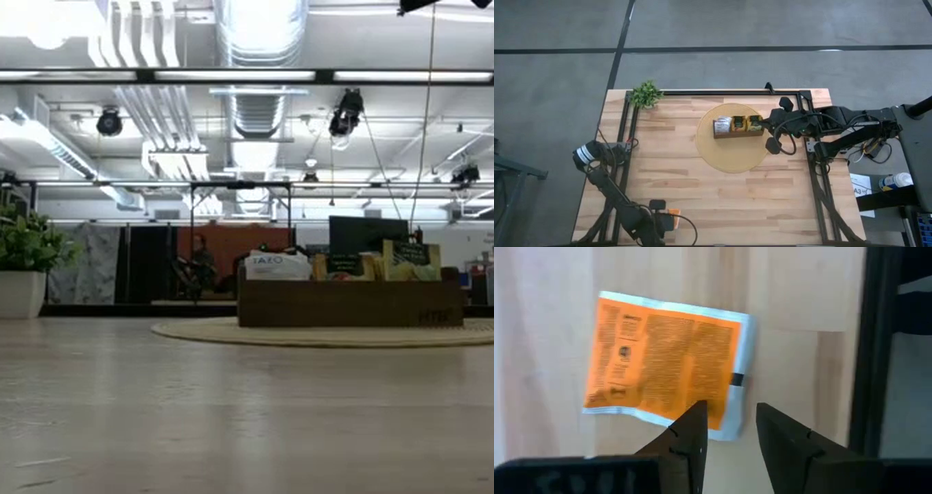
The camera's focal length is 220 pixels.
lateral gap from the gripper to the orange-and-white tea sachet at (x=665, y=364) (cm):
3.6 left
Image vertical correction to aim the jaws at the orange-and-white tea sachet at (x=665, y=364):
up
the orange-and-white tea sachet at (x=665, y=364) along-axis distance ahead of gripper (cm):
1.2
